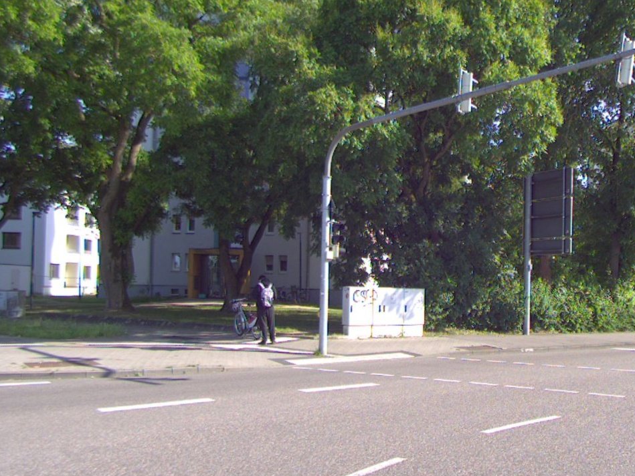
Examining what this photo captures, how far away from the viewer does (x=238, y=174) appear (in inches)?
932

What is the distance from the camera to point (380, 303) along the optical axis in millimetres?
19671

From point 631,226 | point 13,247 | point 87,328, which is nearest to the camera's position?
point 87,328

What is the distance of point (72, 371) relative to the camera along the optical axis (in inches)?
491

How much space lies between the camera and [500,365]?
1240 centimetres

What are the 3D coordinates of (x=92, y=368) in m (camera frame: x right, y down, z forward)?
(-4.07, 2.31, 12.55)

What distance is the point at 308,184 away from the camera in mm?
18360

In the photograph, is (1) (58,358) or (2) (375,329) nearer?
(1) (58,358)

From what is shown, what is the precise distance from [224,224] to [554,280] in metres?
12.7

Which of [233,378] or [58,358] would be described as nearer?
[233,378]

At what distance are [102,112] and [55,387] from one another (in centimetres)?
1712

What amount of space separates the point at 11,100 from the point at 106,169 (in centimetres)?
941

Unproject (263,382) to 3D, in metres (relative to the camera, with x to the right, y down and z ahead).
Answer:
(-0.82, 2.19, 10.46)

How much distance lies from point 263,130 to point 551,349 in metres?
9.86

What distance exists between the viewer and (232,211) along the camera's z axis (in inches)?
989

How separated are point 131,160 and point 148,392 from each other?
884 inches

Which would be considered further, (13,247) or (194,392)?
(13,247)

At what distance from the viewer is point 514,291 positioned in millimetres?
22833

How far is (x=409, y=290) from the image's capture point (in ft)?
66.4

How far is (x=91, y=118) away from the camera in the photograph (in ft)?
83.7

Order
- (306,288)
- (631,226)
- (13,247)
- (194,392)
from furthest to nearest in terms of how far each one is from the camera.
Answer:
(13,247) > (306,288) > (631,226) > (194,392)

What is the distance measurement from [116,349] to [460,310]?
11.9 m

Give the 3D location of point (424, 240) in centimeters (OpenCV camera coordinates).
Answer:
(359, 8, 2174)
